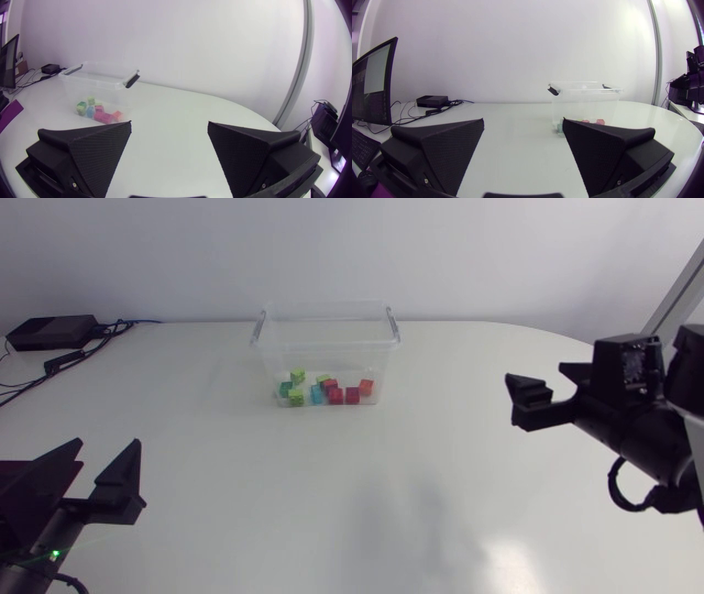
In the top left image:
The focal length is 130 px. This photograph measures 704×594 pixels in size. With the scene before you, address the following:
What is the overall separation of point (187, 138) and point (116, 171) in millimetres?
253

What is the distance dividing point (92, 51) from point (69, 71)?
0.42 metres

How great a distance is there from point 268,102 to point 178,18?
0.80 m

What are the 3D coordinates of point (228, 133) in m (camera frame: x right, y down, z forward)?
(0.037, 0.026, 0.072)

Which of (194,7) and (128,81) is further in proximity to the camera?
(194,7)

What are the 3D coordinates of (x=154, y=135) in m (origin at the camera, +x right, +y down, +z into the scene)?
(-0.056, 0.142, 0.396)

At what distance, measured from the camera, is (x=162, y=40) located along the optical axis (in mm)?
621

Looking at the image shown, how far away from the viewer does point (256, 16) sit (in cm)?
46.4

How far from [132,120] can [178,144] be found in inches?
7.40

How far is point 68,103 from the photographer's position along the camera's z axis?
444mm

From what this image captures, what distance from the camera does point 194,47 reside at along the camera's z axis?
0.61 m

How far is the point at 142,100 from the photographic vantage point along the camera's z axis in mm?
578

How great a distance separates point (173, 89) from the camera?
2.383 ft

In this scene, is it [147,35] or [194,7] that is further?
[147,35]

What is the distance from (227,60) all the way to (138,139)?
1.891 ft

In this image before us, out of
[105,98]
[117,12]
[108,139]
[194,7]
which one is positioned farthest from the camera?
[117,12]

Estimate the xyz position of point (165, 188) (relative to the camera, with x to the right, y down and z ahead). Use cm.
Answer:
(-1.4, 23.2, 23.8)

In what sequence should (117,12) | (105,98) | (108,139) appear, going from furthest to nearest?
1. (117,12)
2. (105,98)
3. (108,139)

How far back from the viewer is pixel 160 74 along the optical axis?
0.72 metres

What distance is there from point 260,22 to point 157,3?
56.2cm

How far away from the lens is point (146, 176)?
10.27 inches

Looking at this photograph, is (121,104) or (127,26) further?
(127,26)

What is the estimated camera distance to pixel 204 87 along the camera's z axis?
2.341ft
